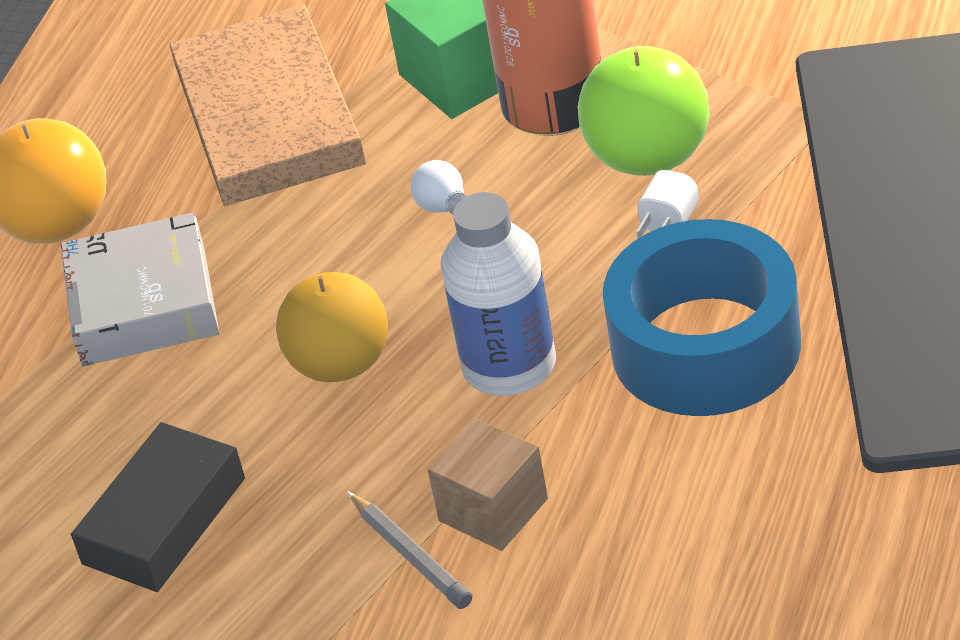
The distance from the bulb @ <437, 186> to the box @ <266, 105> is 0.15 metres.
The Euclidean distance from the spot at pixel <491, 174> to the spot at pixel <281, 152> measures 0.13 metres.
Between the spot at pixel <629, 582> and the box @ <266, 105>, the nearer to the camera turns out to be the spot at pixel <629, 582>.
